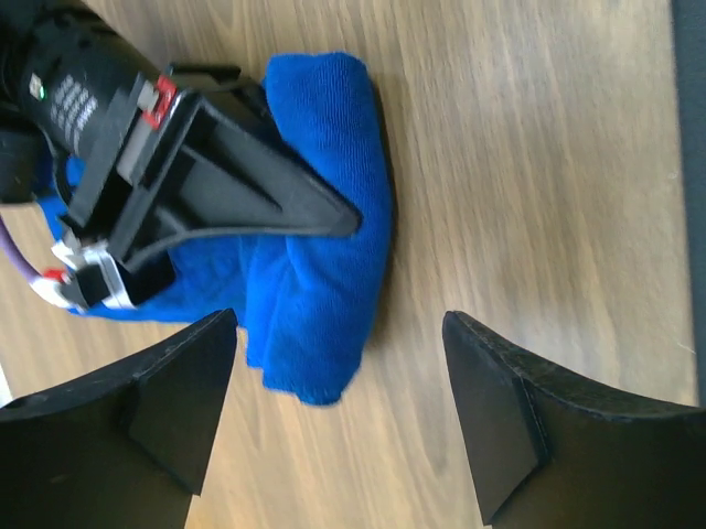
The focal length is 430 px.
The distance between the lens and the surface at [560, 175] is 6.3 inches.
The depth of the surface at [495, 255] exceeds that of the surface at [606, 433] by 5.0 inches.
The nearer to the camera, of the surface at [127, 169] and the surface at [394, 412], is the surface at [127, 169].
The surface at [345, 320] has a depth from the camera of 7.5 inches.
